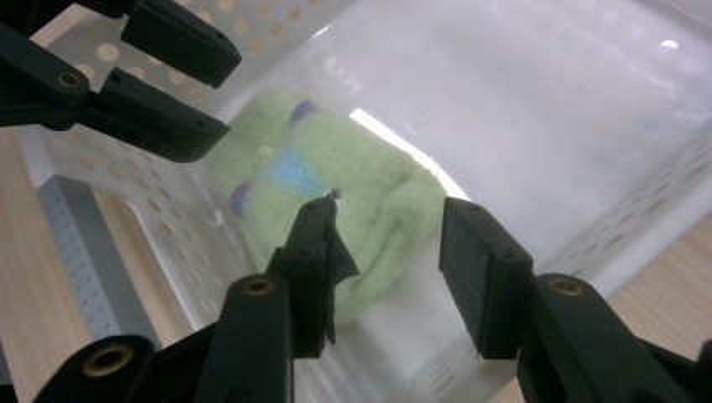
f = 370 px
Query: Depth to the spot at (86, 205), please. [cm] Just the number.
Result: 13.7
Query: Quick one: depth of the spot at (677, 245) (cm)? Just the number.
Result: 15.6
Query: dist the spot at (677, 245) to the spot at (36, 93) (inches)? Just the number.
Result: 9.4
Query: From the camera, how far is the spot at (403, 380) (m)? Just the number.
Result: 0.163
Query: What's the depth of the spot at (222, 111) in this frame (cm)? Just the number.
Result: 23.1
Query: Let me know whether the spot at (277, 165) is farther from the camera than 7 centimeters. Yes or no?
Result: yes
